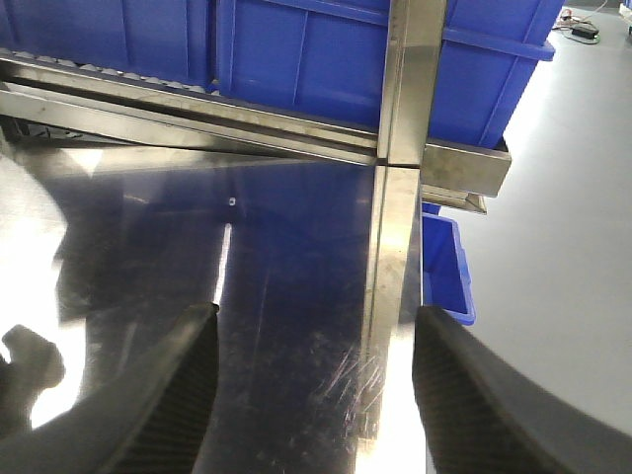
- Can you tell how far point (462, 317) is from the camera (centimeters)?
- Roughly 138.7 cm from the viewpoint.
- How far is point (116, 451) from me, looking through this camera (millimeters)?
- Roughly 63 mm.
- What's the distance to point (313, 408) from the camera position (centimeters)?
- It's 37.5 cm away.
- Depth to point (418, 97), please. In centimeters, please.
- Estimated at 62.6 cm.
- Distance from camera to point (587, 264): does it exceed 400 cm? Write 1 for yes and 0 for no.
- 0
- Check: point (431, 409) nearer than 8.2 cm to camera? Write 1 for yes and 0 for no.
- 0
